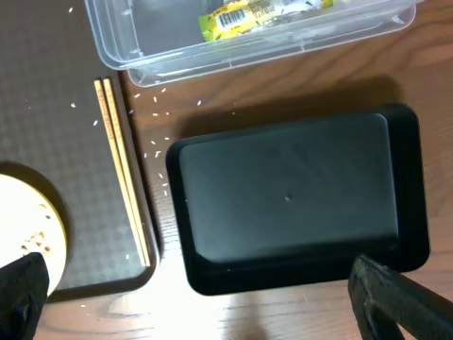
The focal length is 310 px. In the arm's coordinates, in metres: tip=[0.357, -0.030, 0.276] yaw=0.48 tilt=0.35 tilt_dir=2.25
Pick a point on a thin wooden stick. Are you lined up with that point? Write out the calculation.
Thin wooden stick: at (97, 81)
Where the gripper would land: (212, 177)
Offset right in the image ≈ -0.138 m
Offset up in the image ≈ 0.116 m
Image right, in the arm's axes = (cos(yaw), sin(yaw)) = (cos(0.48), sin(0.48)) = (0.887, 0.462)
Image up, in the arm's axes = (-sin(yaw), cos(yaw)) = (-0.462, 0.887)
Move = offset right × image right + offset up × image up = -0.138 × (0.887, 0.462) + 0.116 × (-0.462, 0.887) = (-0.176, 0.039) m
Goal = tip + move = (0.357, -0.030) + (-0.176, 0.039) = (0.181, 0.009) m
Distance to move = √((-0.176)² + 0.039²) = 0.180 m
Lined up (within 0.02 m)? 0.180 ≥ 0.02, so no
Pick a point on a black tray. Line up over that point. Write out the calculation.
Black tray: at (298, 197)
Where the gripper would land: (212, 177)
Offset right in the image ≈ 0.105 m
Offset up in the image ≈ -0.024 m
Image right, in the arm's axes = (cos(yaw), sin(yaw)) = (cos(0.48), sin(0.48)) = (0.887, 0.462)
Image up, in the arm's axes = (-sin(yaw), cos(yaw)) = (-0.462, 0.887)
Move = offset right × image right + offset up × image up = 0.105 × (0.887, 0.462) + (-0.024) × (-0.462, 0.887) = (0.104, 0.027) m
Goal = tip + move = (0.357, -0.030) + (0.104, 0.027) = (0.461, -0.003) m
Distance to move = √(0.104² + 0.027²) = 0.107 m
Lined up before moving (within 0.02 m)? 0.107 ≥ 0.02, so no
